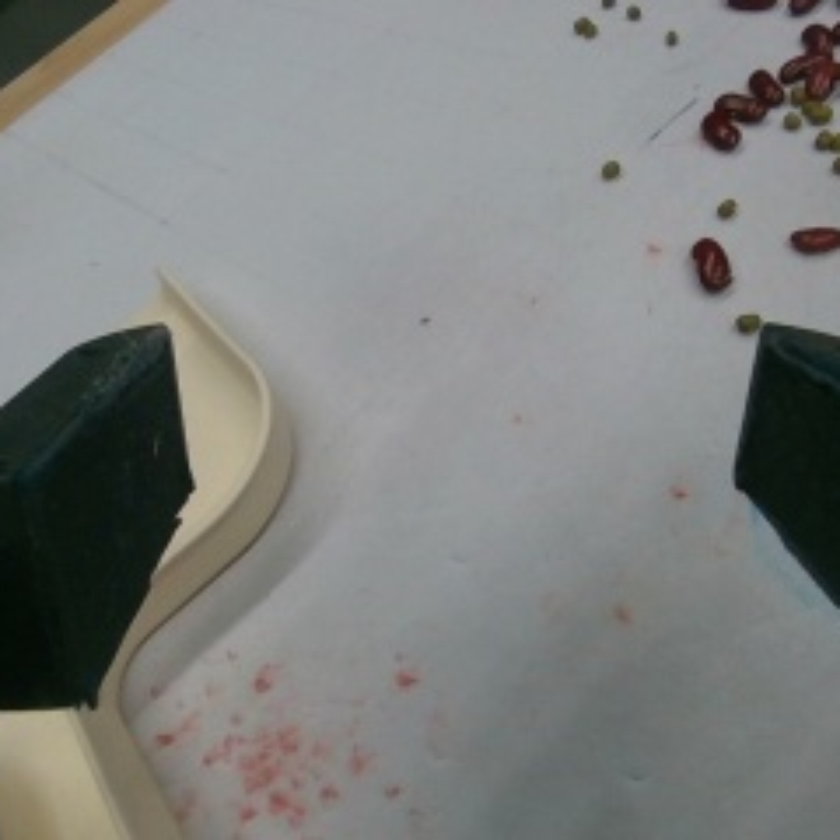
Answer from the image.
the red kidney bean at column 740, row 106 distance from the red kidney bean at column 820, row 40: 4 centimeters.
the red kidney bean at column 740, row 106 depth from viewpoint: 22 centimeters.
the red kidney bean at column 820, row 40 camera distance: 22 centimeters.
